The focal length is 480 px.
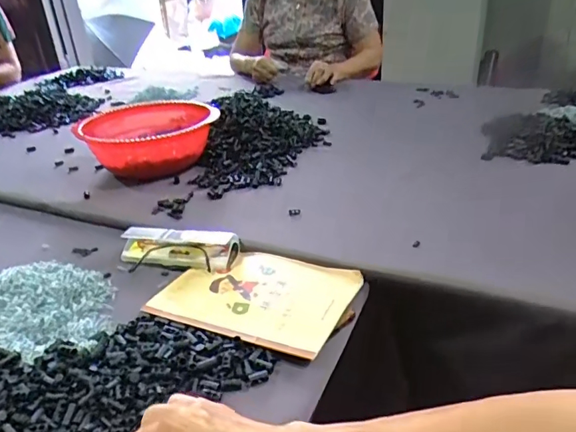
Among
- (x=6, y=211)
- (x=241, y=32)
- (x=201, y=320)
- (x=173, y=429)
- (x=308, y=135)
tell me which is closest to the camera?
(x=173, y=429)

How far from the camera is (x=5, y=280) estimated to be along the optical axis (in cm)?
58.0

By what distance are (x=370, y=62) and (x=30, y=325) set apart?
1.319 m

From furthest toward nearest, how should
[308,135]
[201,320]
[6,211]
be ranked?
[308,135], [6,211], [201,320]

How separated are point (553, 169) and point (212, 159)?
1.922 ft

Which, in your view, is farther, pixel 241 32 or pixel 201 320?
pixel 241 32

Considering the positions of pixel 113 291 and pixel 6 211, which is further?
pixel 6 211

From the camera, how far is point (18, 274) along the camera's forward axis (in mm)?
584

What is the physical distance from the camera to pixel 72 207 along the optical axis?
2.555ft

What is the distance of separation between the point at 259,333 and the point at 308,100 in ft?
3.236

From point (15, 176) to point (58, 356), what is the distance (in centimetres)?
60.2

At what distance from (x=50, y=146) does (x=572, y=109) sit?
1.140m

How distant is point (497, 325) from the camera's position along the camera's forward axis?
514mm

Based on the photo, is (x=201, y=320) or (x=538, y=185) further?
(x=538, y=185)

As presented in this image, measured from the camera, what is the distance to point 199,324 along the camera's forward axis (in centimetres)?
50.7

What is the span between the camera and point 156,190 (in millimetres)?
790

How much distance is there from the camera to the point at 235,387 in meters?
0.435

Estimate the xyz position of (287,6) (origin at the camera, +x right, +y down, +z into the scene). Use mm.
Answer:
(-3, -683, 1569)

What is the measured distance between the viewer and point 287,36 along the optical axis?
65.28 inches

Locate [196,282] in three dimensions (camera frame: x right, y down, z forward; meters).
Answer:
(-0.109, 0.079, 0.576)

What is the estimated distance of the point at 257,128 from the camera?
90.8 cm

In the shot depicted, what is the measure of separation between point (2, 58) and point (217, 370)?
5.709 ft

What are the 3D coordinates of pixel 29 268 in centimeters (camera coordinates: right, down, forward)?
(-31.9, 6.4, 59.5)
